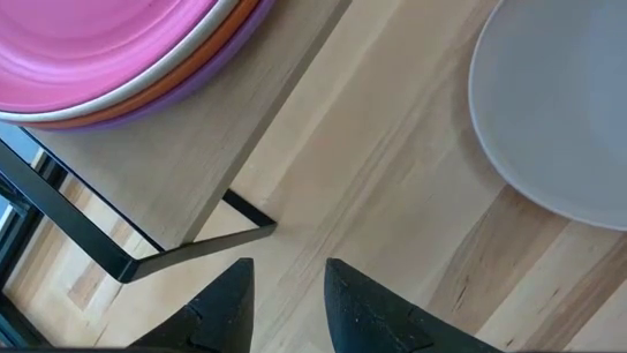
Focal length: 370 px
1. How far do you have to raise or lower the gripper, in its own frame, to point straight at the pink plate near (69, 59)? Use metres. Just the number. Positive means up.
0.062
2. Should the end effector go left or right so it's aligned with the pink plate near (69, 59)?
left
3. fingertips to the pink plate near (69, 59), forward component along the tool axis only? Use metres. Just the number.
0.054
